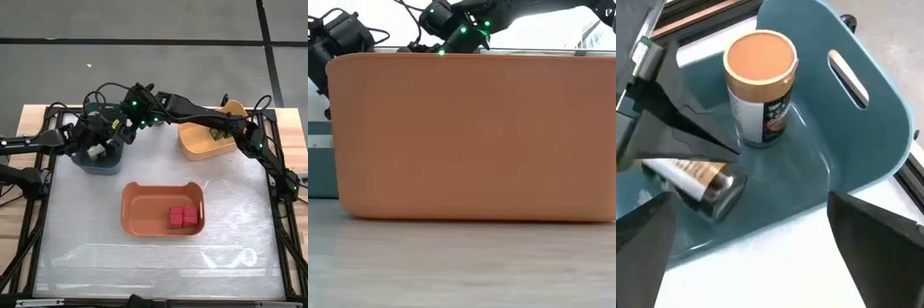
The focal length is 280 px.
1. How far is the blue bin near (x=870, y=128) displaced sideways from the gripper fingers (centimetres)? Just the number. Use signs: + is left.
-10.0
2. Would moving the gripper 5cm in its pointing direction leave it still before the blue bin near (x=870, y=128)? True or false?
True.
